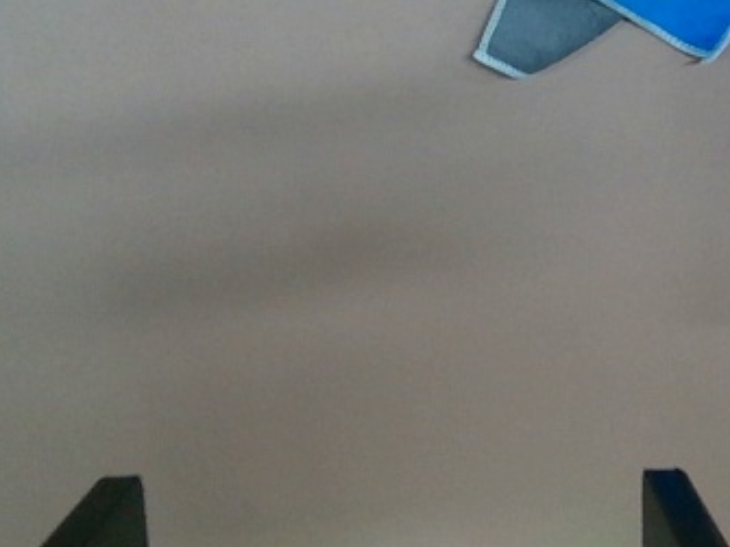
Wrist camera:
**which one closer to camera, the spot at pixel column 360, row 528 or the spot at pixel column 569, row 64?**
The spot at pixel column 569, row 64

**Looking at this photo, what's the depth of the spot at pixel column 338, row 219?**
0.613 meters

**Which is further off, the spot at pixel column 96, row 445 or the spot at pixel column 493, row 162?**
The spot at pixel column 96, row 445

